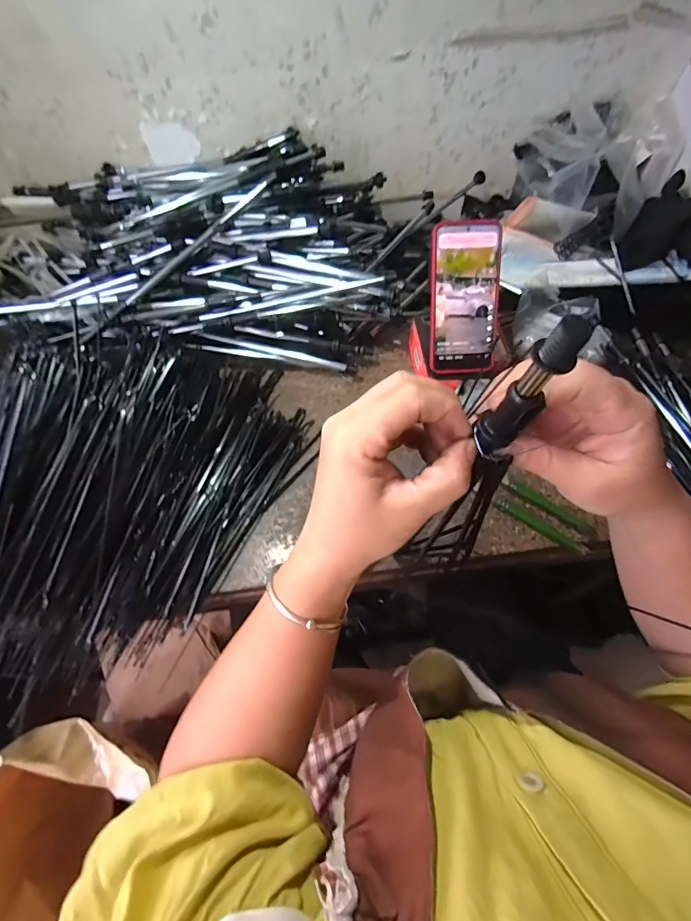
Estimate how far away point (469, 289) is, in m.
0.464
